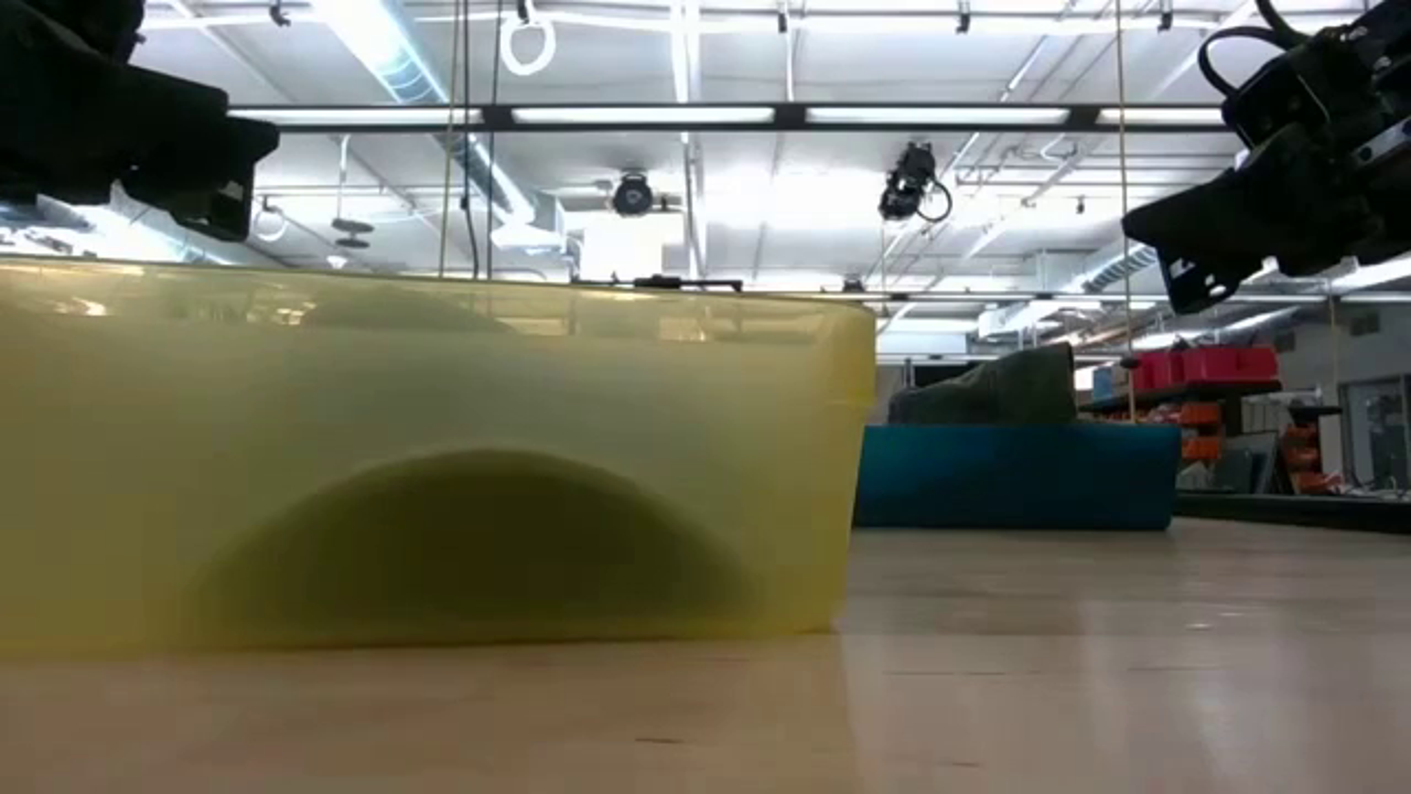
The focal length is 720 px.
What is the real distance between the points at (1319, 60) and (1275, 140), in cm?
5.1
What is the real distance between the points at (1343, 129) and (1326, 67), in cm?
3.4
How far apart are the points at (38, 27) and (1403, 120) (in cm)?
57.3
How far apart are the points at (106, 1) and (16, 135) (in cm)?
10.6
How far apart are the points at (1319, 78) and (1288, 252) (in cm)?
9.2
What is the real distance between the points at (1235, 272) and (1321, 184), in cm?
5.7
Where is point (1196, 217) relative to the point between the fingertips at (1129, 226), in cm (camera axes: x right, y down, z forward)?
2.5, -0.1, -1.2
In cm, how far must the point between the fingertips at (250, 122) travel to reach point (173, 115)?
2.9
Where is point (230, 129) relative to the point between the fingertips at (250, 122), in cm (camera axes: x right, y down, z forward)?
-2.2, -0.4, 1.9
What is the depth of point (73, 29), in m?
0.335
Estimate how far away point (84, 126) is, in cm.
29.3
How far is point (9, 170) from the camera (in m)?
0.311
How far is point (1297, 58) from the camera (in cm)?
36.0
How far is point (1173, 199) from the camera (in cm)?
35.9
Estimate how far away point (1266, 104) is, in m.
0.383
